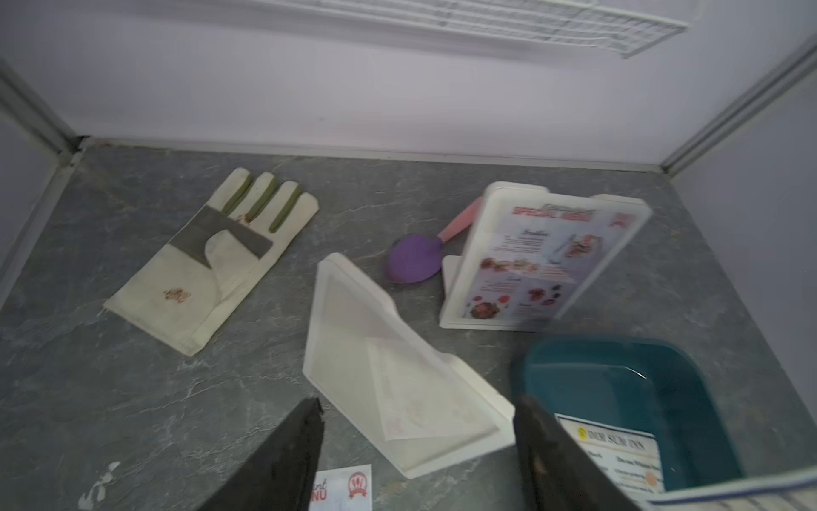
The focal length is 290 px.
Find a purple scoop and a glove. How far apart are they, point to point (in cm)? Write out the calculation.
Purple scoop: pixel (415, 256), depth ≈ 44.4 cm
Glove: pixel (205, 270), depth ≈ 38.5 cm
Difference in the image plane ≈ 28.4 cm
Depth difference = 44.4 - 38.5 = 5.9 cm
Straight-line distance = √(difference in the image plane² + depth difference²) = √(28.4² + 5.9²) = 29.0 cm
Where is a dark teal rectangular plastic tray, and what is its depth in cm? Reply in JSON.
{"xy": [631, 384], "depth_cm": 41.5}
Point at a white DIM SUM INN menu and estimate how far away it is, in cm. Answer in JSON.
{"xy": [543, 242], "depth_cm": 30.0}
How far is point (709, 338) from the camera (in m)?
0.482
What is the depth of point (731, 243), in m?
0.576
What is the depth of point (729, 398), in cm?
43.7
